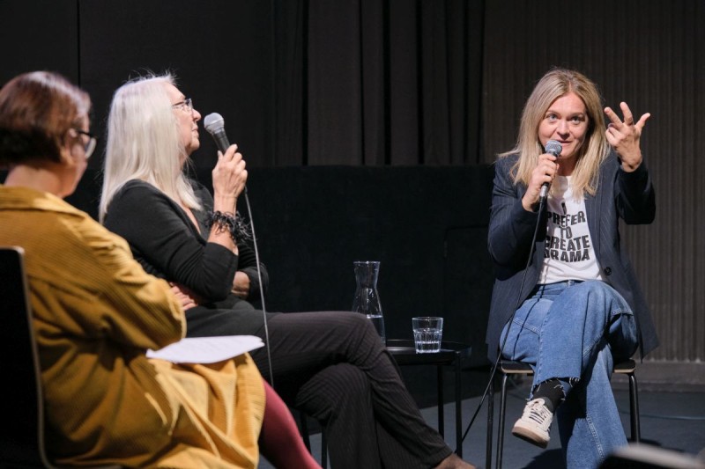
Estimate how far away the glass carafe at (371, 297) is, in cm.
558.8
